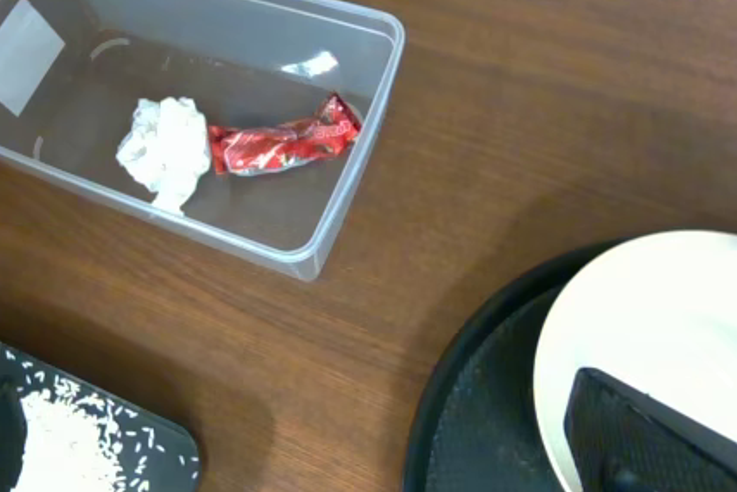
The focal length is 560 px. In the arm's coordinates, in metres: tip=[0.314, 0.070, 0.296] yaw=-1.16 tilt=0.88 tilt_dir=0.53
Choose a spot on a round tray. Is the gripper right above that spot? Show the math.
Round tray: pixel (477, 461)
Spot straight below the gripper: (359, 438)
Error right in the image: about 0.075 m
Error up in the image: about -0.014 m
Image right, in the arm's axes = (cos(yaw), sin(yaw)) = (cos(-1.16), sin(-1.16)) = (0.399, -0.917)
Image up, in the arm's axes = (-sin(yaw), cos(yaw)) = (0.917, 0.399)
Move = error right * image right + error up * image up = 0.075 * (0.399, -0.917) + (-0.014) * (0.917, 0.399) = (0.017, -0.074) m
Goal = tip + move = (0.314, 0.070) + (0.017, -0.074) = (0.331, -0.004) m
Distance to move = sqrt(0.017^2 + (-0.074)^2) = 0.076 m
Lined up (within 0.02 m)? 0.076 >= 0.02, so no
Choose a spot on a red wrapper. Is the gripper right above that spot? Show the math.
Red wrapper: pixel (273, 149)
Spot straight below the gripper: (359, 438)
Error right in the image: about -0.057 m
Error up in the image: about 0.204 m
Image right, in the arm's axes = (cos(yaw), sin(yaw)) = (cos(-1.16), sin(-1.16)) = (0.399, -0.917)
Image up, in the arm's axes = (-sin(yaw), cos(yaw)) = (0.917, 0.399)
Move = error right * image right + error up * image up = -0.057 * (0.399, -0.917) + 0.204 * (0.917, 0.399) = (0.164, 0.134) m
Goal = tip + move = (0.314, 0.070) + (0.164, 0.134) = (0.478, 0.204) m
Distance to move = sqrt(0.164^2 + 0.134^2) = 0.212 m
Lined up (within 0.02 m)? 0.212 >= 0.02, so no
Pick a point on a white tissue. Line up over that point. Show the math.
White tissue: pixel (163, 156)
Spot straight below the gripper: (359, 438)
Error right in the image: about -0.147 m
Error up in the image: about 0.205 m
Image right, in the arm's axes = (cos(yaw), sin(yaw)) = (cos(-1.16), sin(-1.16)) = (0.399, -0.917)
Image up, in the arm's axes = (-sin(yaw), cos(yaw)) = (0.917, 0.399)
Move = error right * image right + error up * image up = -0.147 * (0.399, -0.917) + 0.205 * (0.917, 0.399) = (0.129, 0.217) m
Goal = tip + move = (0.314, 0.070) + (0.129, 0.217) = (0.443, 0.287) m
Distance to move = sqrt(0.129^2 + 0.217^2) = 0.252 m
Already lined up (within 0.02 m)? 0.252 >= 0.02, so no
